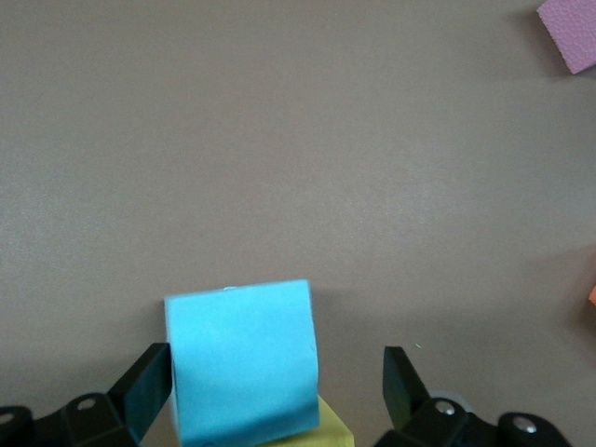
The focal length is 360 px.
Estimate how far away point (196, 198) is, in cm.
21.1
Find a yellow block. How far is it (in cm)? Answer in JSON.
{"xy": [331, 433], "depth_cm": 14.9}
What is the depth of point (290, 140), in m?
0.227
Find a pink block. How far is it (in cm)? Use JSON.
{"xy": [570, 19], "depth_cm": 26.4}
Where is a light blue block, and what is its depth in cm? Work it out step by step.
Position in the image: (243, 342)
Edge pixels: (173, 374), (316, 358)
Size in the image = √((316 − 173)² + (374 − 358)²) = 144 px
Actual size ≈ 5.7 cm
Distance = focal length × actual size ÷ size in the image = 360 × 5.7 ÷ 144 = 14.2 cm
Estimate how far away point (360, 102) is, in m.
0.240
